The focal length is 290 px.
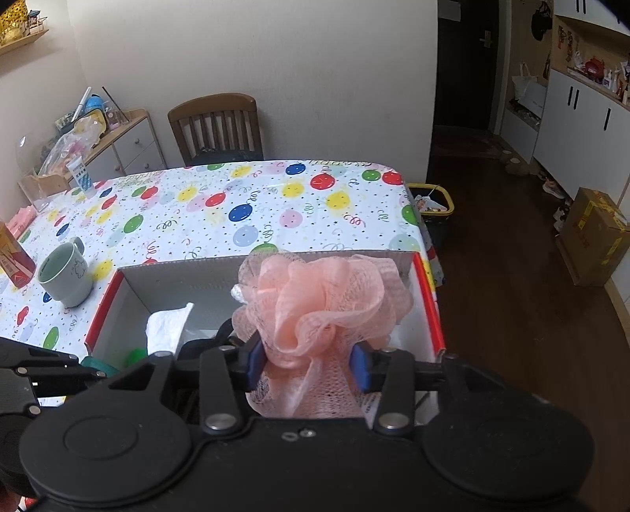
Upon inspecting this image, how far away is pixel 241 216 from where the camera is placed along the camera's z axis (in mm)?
452

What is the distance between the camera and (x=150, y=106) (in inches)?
41.70

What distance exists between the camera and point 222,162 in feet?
3.592

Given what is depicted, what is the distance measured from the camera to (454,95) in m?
2.114

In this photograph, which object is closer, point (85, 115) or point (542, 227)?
point (85, 115)

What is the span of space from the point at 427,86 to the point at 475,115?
73.71 inches

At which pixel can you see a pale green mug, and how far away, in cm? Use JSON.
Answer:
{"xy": [67, 276], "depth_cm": 31.5}

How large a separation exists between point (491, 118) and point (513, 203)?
4.168 ft

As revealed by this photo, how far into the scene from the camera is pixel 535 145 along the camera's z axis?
5.426 ft

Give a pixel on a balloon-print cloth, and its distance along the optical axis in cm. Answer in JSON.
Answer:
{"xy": [252, 205], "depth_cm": 46.9}

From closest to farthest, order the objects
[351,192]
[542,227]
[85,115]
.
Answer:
[351,192] < [85,115] < [542,227]

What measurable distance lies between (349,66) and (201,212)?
2.917 ft

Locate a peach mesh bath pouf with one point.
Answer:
(319, 303)

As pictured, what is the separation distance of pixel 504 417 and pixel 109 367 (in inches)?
9.89

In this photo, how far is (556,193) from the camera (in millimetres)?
1536

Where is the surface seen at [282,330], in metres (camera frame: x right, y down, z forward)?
(-0.011, 0.025, 0.117)

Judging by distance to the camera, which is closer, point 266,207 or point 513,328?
point 266,207

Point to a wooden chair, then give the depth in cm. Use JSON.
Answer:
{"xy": [217, 126], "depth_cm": 114.2}

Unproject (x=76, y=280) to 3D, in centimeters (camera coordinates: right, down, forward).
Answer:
(-34.3, 1.7, 33.0)

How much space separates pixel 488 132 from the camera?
2264 millimetres

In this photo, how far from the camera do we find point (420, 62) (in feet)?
2.856
